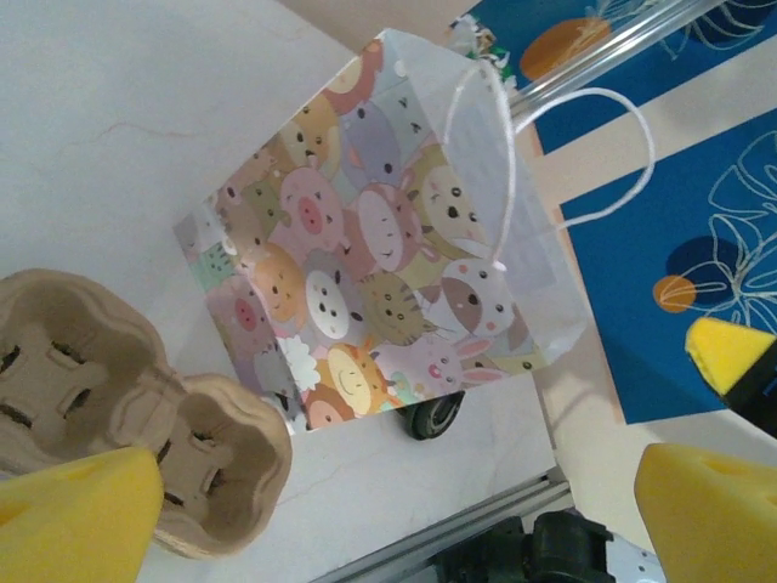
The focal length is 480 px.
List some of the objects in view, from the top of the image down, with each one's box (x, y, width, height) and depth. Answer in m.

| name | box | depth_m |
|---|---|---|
| clear plastic tube | [510, 0, 215, 118] | 0.816 |
| blue wall picture | [471, 0, 306, 153] | 0.833 |
| animal print gift bag | [176, 30, 409, 400] | 0.318 |
| blue wall picture | [562, 111, 215, 312] | 0.761 |
| brown cardboard cup carrier | [0, 270, 291, 287] | 0.304 |
| black wheel | [404, 391, 60, 50] | 0.538 |

